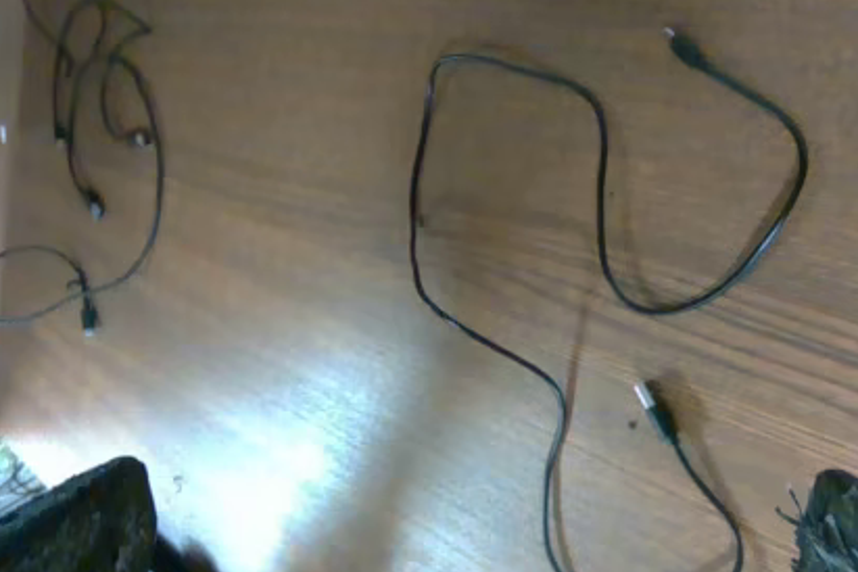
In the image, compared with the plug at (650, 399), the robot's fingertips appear lower.
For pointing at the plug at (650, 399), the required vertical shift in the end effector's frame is down.
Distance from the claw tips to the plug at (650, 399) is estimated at 25.2 centimetres.
